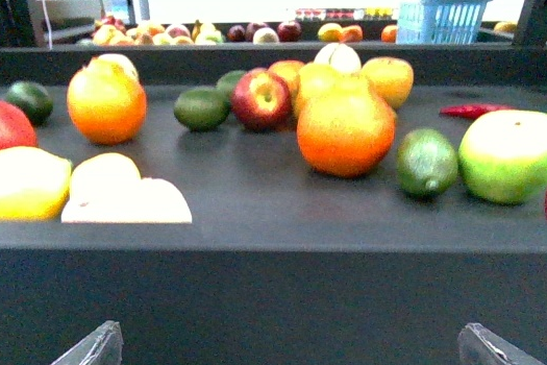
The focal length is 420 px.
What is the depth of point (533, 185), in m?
0.336
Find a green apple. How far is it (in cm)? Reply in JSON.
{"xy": [513, 155], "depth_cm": 33.1}
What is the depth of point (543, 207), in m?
0.342
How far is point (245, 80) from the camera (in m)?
0.536
